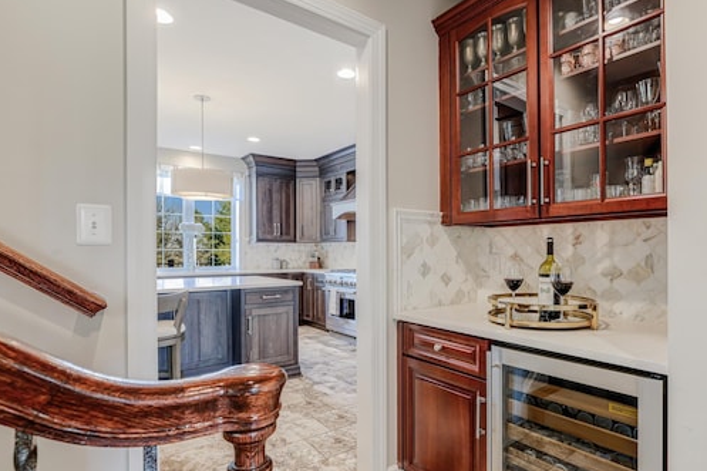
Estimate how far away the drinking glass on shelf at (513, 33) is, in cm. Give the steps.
Endpoints: (513, 16), (516, 51)
True size ≈ 17.1 cm
Size in the image = √((516 - 513)² + (51 - 16)²) = 35 px
Focal length ≈ 410 px
Depth = focal length · true size / size in the image = 410 · 17.1 / 35 = 200.3 cm
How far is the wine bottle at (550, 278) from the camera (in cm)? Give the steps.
Endpoints: (546, 237), (552, 320)
True size ≈ 37.4 cm
Size in the image = √((552 - 546)² + (320 - 237)²) = 83 px
Depth = focal length · true size / size in the image = 410 · 37.4 / 83 = 184.7 cm
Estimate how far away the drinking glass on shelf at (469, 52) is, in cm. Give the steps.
Endpoints: (466, 38), (469, 71)
True size ≈ 18.2 cm
Size in the image = √((469 - 466)² + (71 - 38)²) = 33 px
Depth = focal length · true size / size in the image = 410 · 18.2 / 33 = 226.1 cm
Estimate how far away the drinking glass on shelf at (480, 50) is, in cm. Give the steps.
Endpoints: (481, 31), (481, 65)
True size ≈ 18.0 cm
Size in the image = 65 - 31 = 34 px
Depth = focal length · true size / size in the image = 410 · 18.0 / 34 = 217.1 cm
